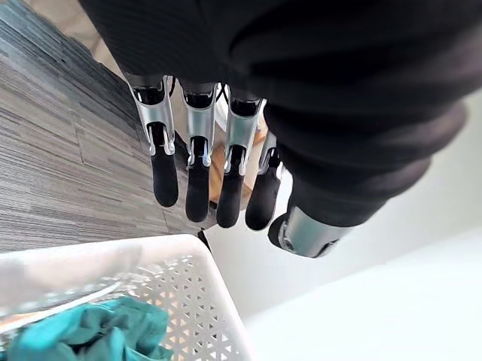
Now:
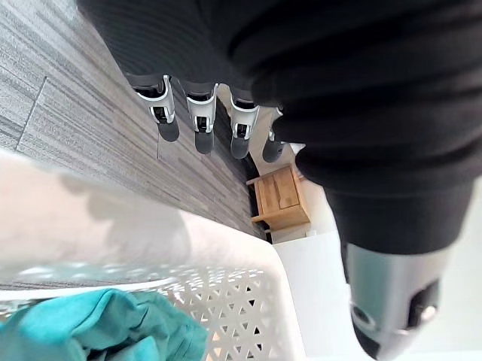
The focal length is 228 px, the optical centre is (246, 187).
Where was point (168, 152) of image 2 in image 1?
[93, 154]
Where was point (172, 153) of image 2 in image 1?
[99, 155]
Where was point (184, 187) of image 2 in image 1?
[122, 187]
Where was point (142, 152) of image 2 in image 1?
[64, 160]
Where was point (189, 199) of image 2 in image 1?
[131, 198]
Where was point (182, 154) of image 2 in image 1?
[111, 153]
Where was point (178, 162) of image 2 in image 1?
[108, 162]
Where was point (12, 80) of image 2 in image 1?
out of view
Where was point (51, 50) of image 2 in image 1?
out of view
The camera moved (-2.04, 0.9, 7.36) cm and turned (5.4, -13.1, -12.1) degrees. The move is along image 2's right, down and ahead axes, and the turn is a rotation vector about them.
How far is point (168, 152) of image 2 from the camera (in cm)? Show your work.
Match in image 1: (93, 154)
Lens distortion: small
With the camera's turn undone = (93, 154) rotated by (-5.4, 13.1, 12.1) degrees = (167, 156)
Shift in y = 156 − 152 = 4 px, too small to triangulate
Depth ≈ 100.8 cm
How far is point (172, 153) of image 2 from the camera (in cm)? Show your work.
Match in image 1: (99, 155)
Lens distortion: small
With the camera's turn undone = (99, 155) rotated by (-5.4, 13.1, 12.1) degrees = (172, 157)
Shift in y = 157 − 153 = 4 px, too small to triangulate
Depth ≈ 103.1 cm
